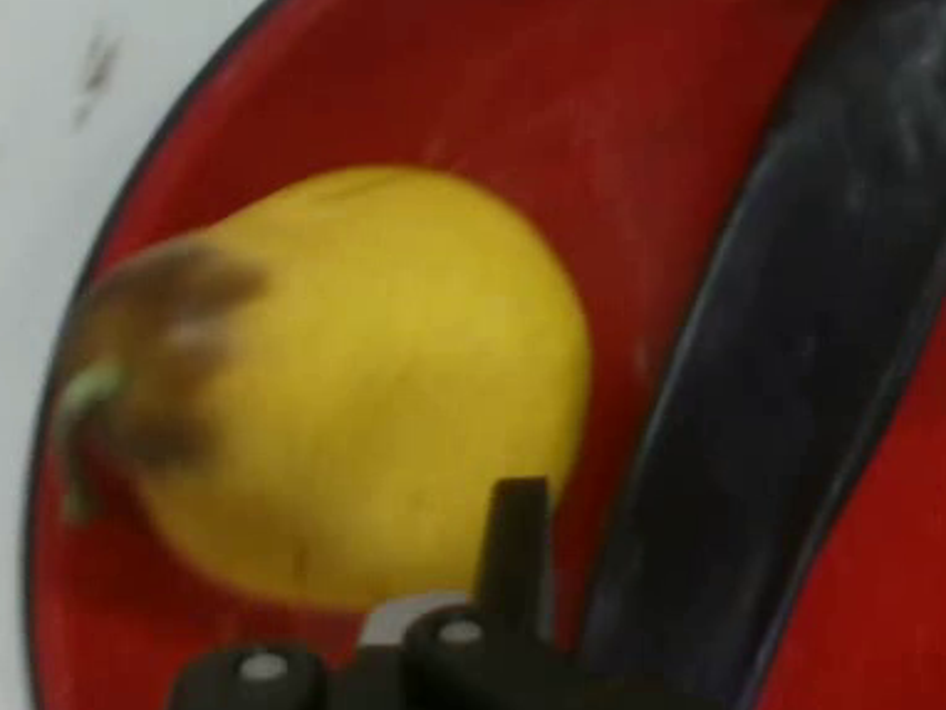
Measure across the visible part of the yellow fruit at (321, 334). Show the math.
True span: about 6.8 cm
Edge pixels: (321, 176), (321, 607)
Span in pixels = 607 - 176 = 431 px
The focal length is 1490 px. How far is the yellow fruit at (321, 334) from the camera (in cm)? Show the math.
Depth = focal length * true span / span in pixels = 1490 * 6.8 / 431 = 23.5 cm
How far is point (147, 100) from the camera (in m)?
0.298
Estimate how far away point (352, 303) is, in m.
0.220
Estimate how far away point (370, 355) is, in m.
0.219
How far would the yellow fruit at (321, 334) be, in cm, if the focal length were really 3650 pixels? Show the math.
Depth = focal length * true span / span in pixels = 3650 * 6.8 / 431 = 57.6 cm
